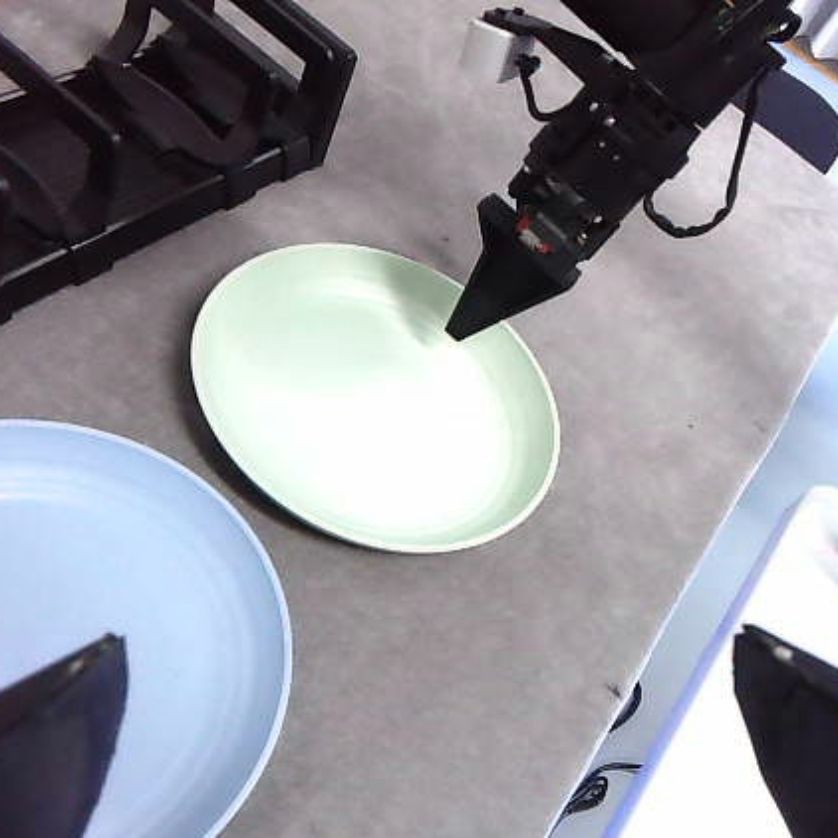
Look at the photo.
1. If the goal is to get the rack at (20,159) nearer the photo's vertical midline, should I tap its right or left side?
left
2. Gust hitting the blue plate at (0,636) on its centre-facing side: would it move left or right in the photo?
left
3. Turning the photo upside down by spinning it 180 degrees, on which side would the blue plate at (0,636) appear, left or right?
right
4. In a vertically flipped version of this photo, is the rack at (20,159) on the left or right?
left
